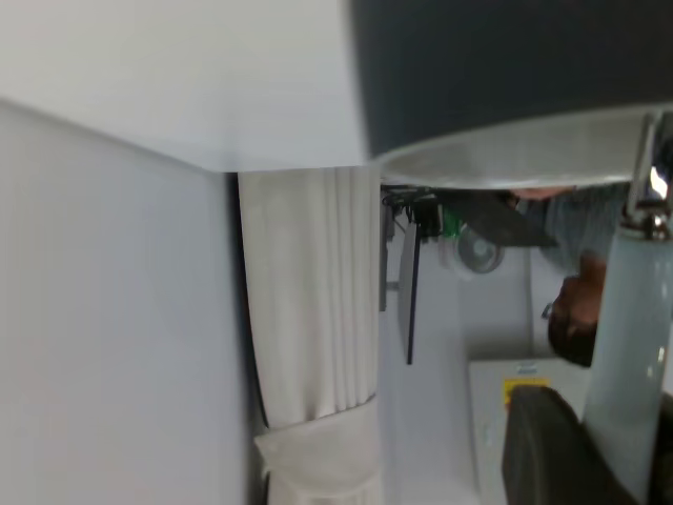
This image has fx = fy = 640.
- Please report the distance between the lens and the spoon handle seen at (629, 347). Use m. Reply in plain English.
- The depth is 0.11 m.
- Quick sanity check: the spot at pixel (494, 442) more than 7.8 m out from the camera? (yes/no)
- no
- distance from the spoon handle seen at (629, 347) to the spot at pixel (421, 432)? Use m. Reply in plain English.
- Just about 3.55 m.
- The spot at pixel (563, 209) from the spot at pixel (33, 318), distance? Use m. Reply in plain English.
- Looks like 1.82 m.
- Depth check: which is nearer the camera, the spot at pixel (343, 377) or the spot at pixel (421, 432)? Reply in plain English.
- The spot at pixel (343, 377) is nearer.
- how far apart the spot at pixel (494, 442) and the spot at pixel (343, 377)
Use m. Reply in plain English.
- That's roughly 2.86 m.
